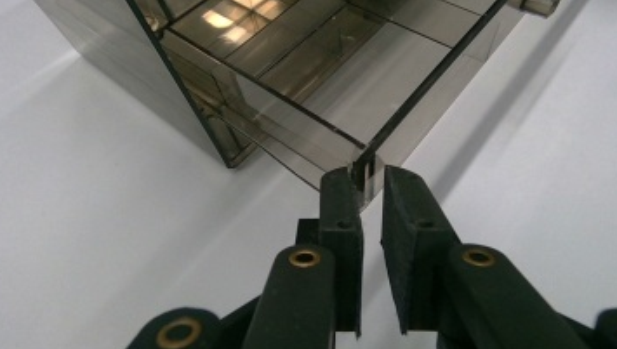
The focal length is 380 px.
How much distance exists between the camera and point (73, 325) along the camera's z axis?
0.147m

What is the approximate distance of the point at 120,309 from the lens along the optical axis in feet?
0.483

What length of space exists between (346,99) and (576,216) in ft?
0.363

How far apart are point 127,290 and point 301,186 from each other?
0.080 metres

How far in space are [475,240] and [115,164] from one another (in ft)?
0.540

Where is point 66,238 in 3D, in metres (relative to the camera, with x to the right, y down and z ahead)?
(-0.103, 0.028, 0.166)

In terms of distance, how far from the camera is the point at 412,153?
16.6cm

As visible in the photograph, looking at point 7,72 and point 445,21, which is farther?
point 7,72

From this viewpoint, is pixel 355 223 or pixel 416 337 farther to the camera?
pixel 416 337

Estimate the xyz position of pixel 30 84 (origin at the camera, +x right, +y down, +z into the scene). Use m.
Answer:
(-0.157, -0.051, 0.221)

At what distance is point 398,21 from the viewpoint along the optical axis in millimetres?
207

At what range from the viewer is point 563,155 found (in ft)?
0.511

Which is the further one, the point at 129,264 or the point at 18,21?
the point at 18,21

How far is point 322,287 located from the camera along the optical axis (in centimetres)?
6.1

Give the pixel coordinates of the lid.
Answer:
(433,77)

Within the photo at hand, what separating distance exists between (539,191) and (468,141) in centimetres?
3.6

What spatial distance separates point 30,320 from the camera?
15.0 cm

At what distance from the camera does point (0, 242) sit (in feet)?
0.557
